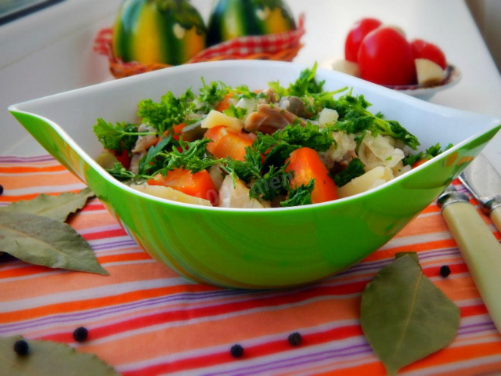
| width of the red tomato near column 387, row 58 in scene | 5.1 cm. |
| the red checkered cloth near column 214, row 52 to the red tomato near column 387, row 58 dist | 14.3 cm. |
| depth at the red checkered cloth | 67.4 cm. |
